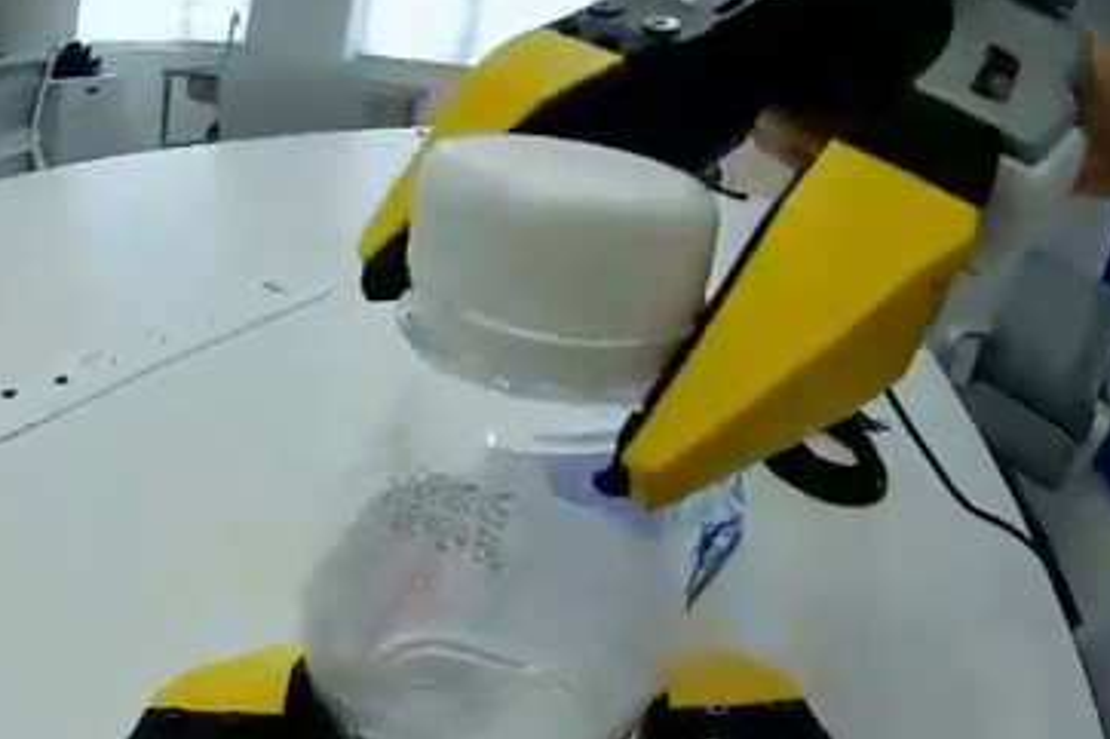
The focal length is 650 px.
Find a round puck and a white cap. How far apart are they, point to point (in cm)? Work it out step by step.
Round puck: pixel (832, 467), depth ≈ 34.9 cm
White cap: pixel (562, 246), depth ≈ 5.8 cm
Gap in the image plane ≈ 22.0 cm
Depth gap = 34.9 - 5.8 = 29.1 cm
Distance = √(gap in the image plane² + depth gap²) = √(22.0² + 29.1²) = 36.5 cm
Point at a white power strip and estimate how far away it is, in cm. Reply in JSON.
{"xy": [118, 351], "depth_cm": 35.4}
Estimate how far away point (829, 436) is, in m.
0.41
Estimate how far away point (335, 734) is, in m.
0.09
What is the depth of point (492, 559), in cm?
7.0
